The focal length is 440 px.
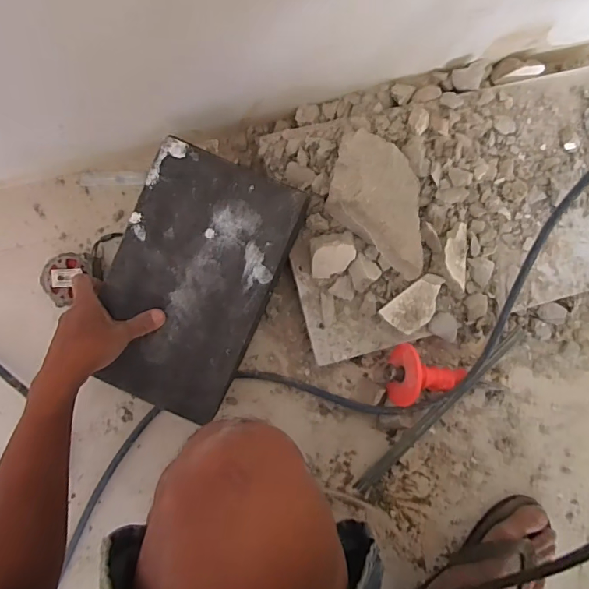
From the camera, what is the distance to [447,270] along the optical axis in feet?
1.77

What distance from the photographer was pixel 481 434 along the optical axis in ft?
1.98

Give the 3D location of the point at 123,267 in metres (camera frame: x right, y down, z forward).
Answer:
(-0.197, -0.031, 0.503)

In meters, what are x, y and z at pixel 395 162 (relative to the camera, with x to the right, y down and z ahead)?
(0.117, -0.153, 0.508)

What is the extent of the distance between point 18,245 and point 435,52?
573 mm

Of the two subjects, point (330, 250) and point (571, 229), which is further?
point (571, 229)

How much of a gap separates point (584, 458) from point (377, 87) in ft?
1.90

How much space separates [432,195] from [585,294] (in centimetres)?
27.6

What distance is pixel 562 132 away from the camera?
1.913 ft

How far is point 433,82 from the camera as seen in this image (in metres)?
0.58

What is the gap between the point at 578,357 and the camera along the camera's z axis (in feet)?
2.01

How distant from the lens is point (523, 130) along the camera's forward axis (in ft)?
1.91

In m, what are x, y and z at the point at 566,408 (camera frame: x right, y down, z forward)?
(0.381, 0.160, 0.612)

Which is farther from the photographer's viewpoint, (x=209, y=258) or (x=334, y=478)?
(x=334, y=478)

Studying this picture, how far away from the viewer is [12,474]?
0.38m

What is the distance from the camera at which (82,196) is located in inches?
22.46

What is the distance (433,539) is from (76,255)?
59.6cm

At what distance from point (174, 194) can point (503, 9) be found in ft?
1.37

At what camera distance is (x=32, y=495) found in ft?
1.27

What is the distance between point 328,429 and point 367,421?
0.05 m
